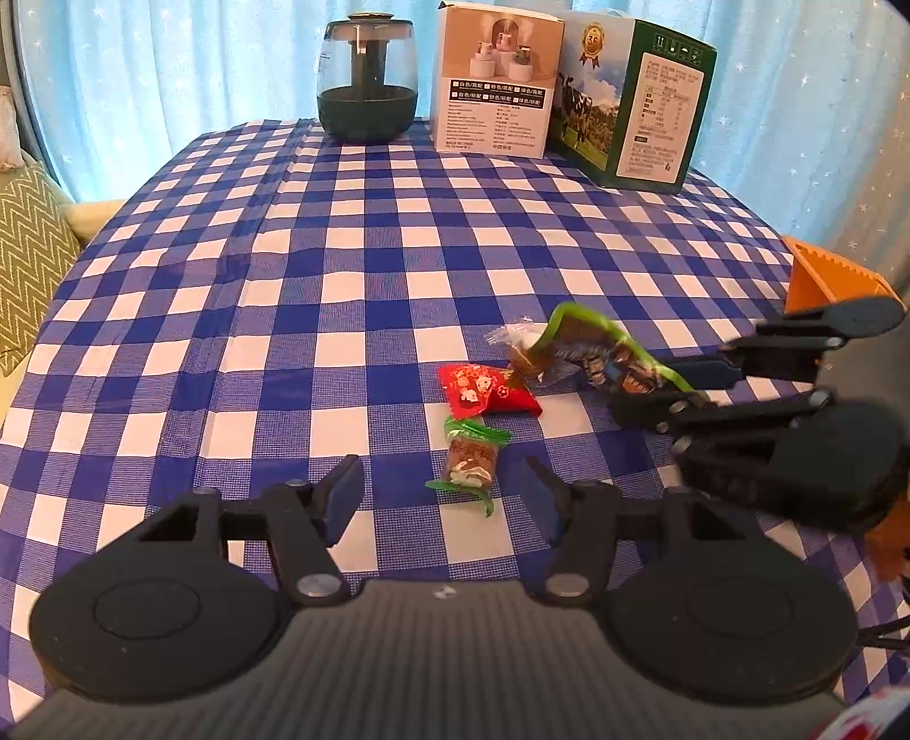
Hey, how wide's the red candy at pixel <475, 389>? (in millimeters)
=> About 22 mm, judging by the image.
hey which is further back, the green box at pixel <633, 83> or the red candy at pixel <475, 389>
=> The green box lies farther out.
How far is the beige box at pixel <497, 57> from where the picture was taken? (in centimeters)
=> The camera is 37.4 cm from the beige box at pixel <497, 57>.
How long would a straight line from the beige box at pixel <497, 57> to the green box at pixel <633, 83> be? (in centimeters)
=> That's roughly 14.8 cm.
